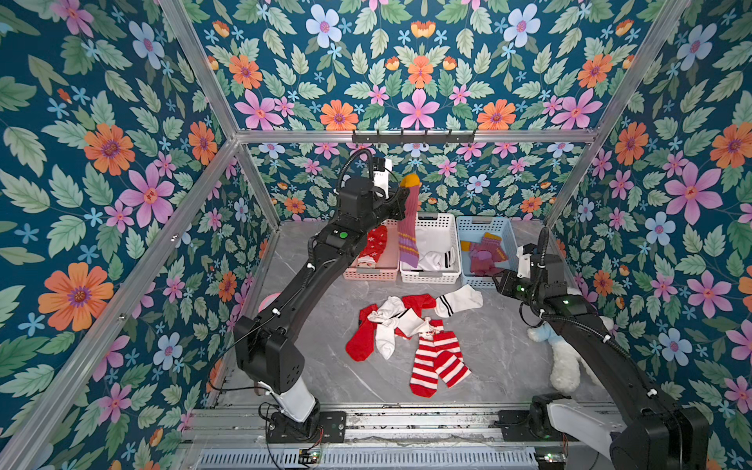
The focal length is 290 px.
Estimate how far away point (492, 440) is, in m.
0.732
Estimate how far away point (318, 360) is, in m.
0.870
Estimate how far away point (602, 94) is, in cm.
86.5
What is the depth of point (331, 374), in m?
0.846
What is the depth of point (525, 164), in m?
1.057
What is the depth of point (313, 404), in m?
0.655
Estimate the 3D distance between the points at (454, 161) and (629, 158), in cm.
52.2
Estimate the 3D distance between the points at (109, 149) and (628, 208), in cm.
128.7
